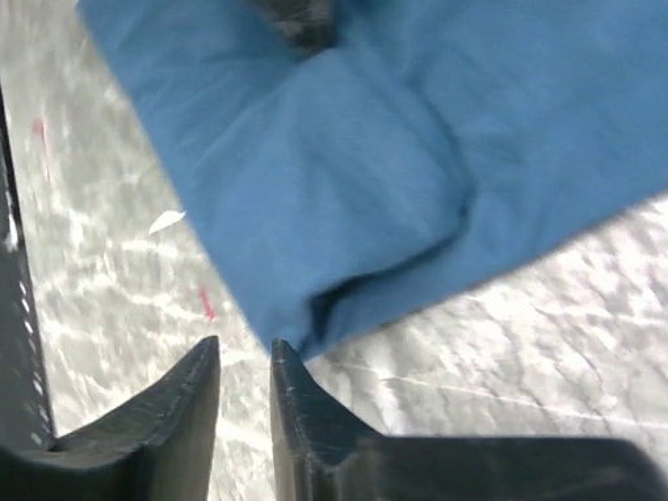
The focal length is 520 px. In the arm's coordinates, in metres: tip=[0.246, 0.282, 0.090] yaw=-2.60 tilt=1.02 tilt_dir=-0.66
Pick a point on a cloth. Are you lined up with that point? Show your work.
Cloth: at (482, 117)
Spot straight below the gripper: (323, 342)
Error right in the picture: about 0.055 m
Error up in the picture: about 0.084 m
Picture right, in the arm's axes = (cos(yaw), sin(yaw)) = (cos(-2.60), sin(-2.60)) = (-0.857, -0.516)
Picture up, in the arm's axes = (-sin(yaw), cos(yaw)) = (0.516, -0.857)
Move = error right * picture right + error up * picture up = 0.055 * (-0.857, -0.516) + 0.084 * (0.516, -0.857) = (-0.004, -0.100) m
Target = tip + move = (0.246, 0.282) + (-0.004, -0.100) = (0.242, 0.182) m
Length of the move = sqrt((-0.004)^2 + (-0.100)^2) = 0.100 m
Lined up (within 0.02 m)? 0.100 >= 0.02, so no
